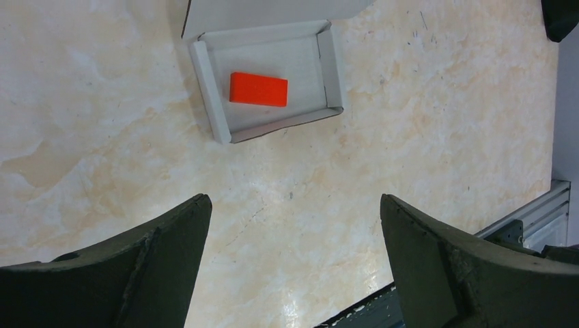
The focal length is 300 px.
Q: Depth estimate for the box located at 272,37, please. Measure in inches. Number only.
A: 10.5
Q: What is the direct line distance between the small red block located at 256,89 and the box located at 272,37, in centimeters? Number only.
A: 5.2
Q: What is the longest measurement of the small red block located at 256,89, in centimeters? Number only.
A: 5.2
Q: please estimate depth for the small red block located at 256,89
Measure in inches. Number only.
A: 10.0
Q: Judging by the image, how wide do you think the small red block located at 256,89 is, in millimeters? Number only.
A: 25
